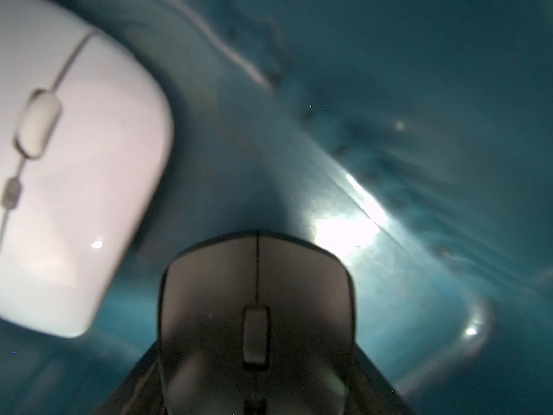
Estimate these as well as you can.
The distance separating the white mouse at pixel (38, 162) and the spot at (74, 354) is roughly 99 millimeters.
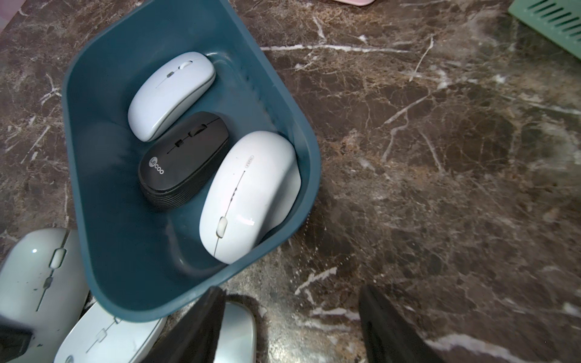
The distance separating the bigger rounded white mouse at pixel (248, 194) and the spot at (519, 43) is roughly 267 millimeters.
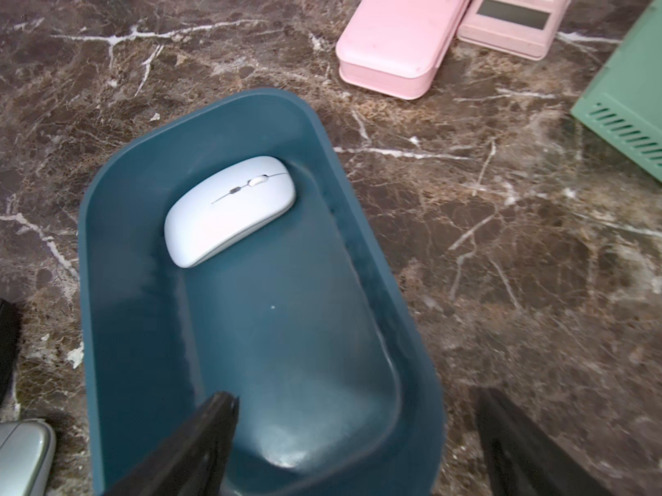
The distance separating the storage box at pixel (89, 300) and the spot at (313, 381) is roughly 141 millimeters.
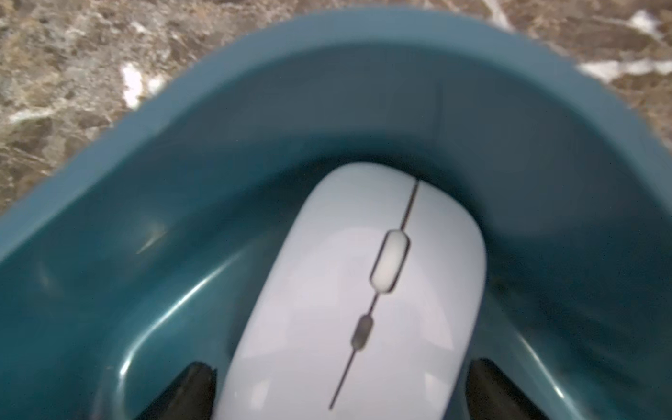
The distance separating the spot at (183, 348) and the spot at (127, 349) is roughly 17 millimeters.
